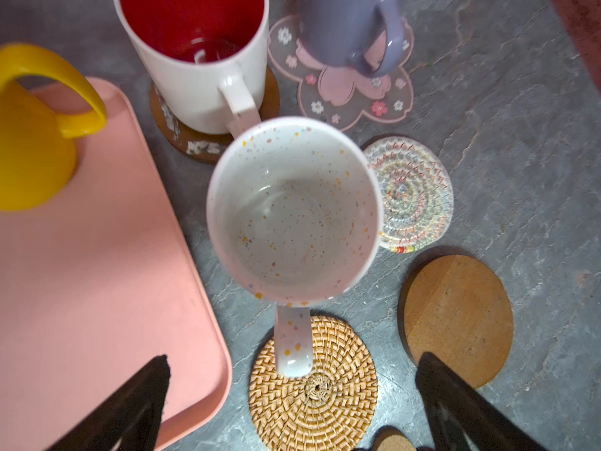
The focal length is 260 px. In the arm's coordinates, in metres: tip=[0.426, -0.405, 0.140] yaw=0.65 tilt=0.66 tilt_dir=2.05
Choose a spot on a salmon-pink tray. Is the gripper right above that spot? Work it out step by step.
Salmon-pink tray: at (71, 273)
Going straight down, the gripper lands at: (282, 347)
Error right in the picture: about -0.154 m
Error up in the picture: about 0.033 m
Picture right, in the arm's axes = (cos(yaw), sin(yaw)) = (cos(0.65), sin(0.65)) = (0.796, 0.605)
Picture up, in the arm's axes = (-sin(yaw), cos(yaw)) = (-0.605, 0.796)
Move = error right * picture right + error up * picture up = -0.154 * (0.796, 0.605) + 0.033 * (-0.605, 0.796) = (-0.143, -0.067) m
New position = tip + move = (0.426, -0.405) + (-0.143, -0.067) = (0.283, -0.472) m
Length of the move = sqrt((-0.143)^2 + (-0.067)^2) = 0.158 m
Lined up (within 0.02 m)? 0.158 >= 0.02, so no
